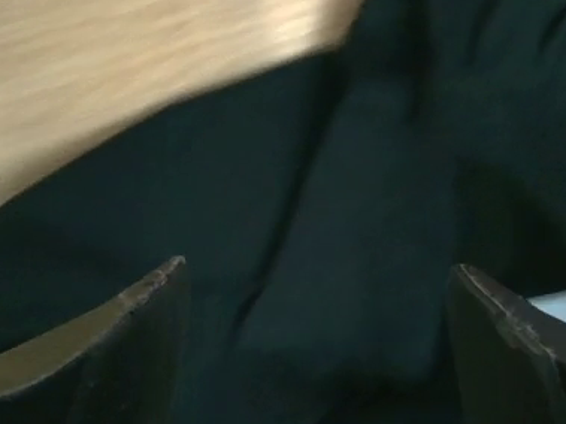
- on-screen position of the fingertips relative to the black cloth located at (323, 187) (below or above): below
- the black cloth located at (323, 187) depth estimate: 31 centimetres
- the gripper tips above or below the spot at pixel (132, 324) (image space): above
